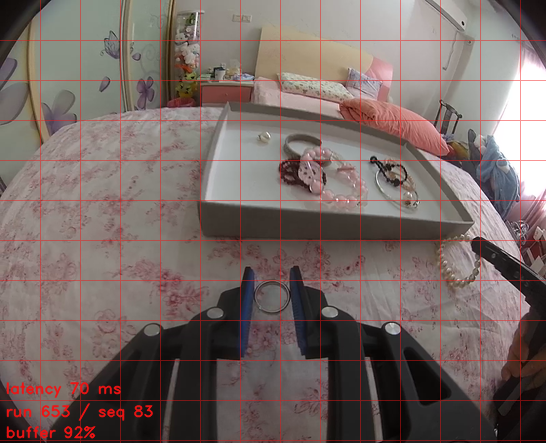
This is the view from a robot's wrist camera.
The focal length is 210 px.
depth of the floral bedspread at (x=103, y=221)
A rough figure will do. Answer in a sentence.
That's 137 mm.
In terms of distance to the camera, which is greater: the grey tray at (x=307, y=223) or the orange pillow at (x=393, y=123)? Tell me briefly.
The orange pillow, by depth.
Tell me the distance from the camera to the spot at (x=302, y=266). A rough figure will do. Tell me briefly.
147 mm from the camera.
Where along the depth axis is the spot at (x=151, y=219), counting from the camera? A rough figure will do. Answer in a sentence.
The spot at (x=151, y=219) sits about 150 mm away.
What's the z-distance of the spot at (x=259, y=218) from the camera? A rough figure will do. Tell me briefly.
Somewhere near 136 mm.
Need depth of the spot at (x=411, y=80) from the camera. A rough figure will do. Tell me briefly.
1683 mm from the camera.
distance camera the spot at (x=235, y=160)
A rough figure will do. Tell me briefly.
Close to 215 mm.
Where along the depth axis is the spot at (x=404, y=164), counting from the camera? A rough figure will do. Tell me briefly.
301 mm or so.
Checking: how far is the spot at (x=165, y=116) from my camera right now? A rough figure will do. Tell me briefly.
Roughly 281 mm.
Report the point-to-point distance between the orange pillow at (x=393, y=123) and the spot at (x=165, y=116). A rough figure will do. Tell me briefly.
Roughly 1153 mm.
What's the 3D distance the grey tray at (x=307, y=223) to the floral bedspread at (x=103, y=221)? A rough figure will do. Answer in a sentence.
It's about 171 mm.
